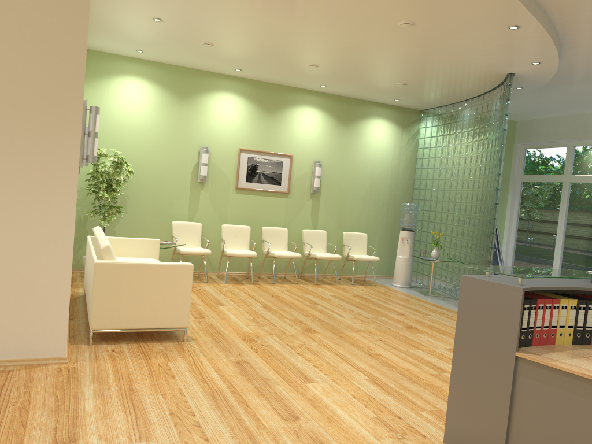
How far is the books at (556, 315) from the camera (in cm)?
323.8
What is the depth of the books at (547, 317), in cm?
322.3
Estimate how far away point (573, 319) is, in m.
3.249
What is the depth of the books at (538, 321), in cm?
319.3
